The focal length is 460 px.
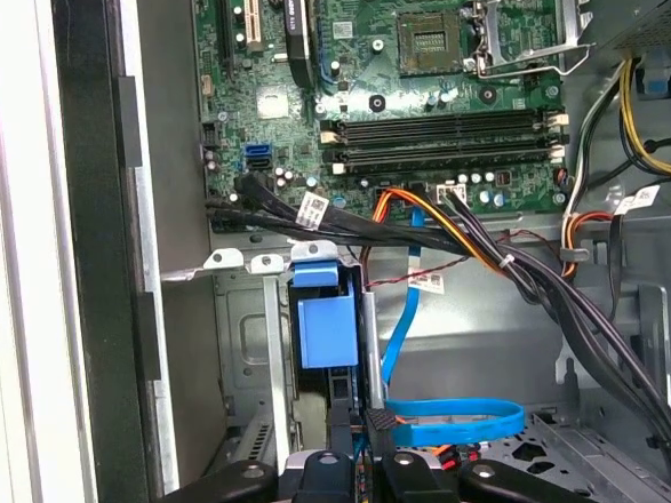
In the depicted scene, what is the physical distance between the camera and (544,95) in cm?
30.9

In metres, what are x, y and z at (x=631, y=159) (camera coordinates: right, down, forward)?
(0.186, -0.058, 0.285)

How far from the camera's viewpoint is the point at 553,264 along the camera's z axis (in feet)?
1.031

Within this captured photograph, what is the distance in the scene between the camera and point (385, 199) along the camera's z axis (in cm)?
27.5

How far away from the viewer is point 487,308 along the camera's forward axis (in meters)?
0.330

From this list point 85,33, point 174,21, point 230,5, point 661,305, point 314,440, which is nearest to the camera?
point 85,33

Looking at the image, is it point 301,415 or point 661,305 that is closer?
point 301,415

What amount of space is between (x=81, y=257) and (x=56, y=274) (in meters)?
0.011

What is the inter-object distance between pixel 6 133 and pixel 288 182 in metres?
0.174

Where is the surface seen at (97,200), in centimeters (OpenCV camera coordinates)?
(-8.1, -1.7, 15.3)

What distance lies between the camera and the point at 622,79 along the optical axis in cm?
29.1

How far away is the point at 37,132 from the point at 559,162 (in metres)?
0.300

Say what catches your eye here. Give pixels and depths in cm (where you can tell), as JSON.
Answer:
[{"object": "blue flat cable", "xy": [453, 433]}, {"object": "blue bracket", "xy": [326, 332], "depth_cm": 17.0}]

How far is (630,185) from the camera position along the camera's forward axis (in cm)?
31.1

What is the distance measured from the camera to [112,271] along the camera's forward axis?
0.504 ft

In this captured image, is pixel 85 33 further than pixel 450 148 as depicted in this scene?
No

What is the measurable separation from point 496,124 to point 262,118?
15.7cm

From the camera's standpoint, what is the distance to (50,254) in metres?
0.154
